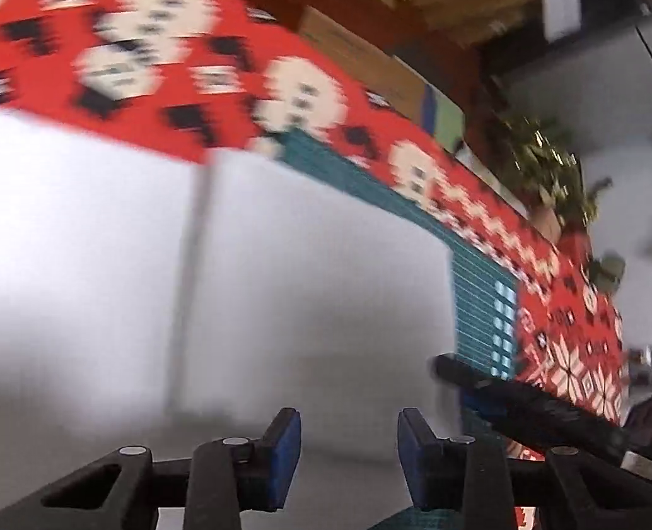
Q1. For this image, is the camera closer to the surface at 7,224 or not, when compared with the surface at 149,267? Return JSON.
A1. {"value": true}

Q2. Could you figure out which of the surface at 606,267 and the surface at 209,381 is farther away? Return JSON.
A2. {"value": "surface at 606,267"}

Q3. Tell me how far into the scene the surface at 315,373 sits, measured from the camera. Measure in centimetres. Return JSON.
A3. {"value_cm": 27.3}

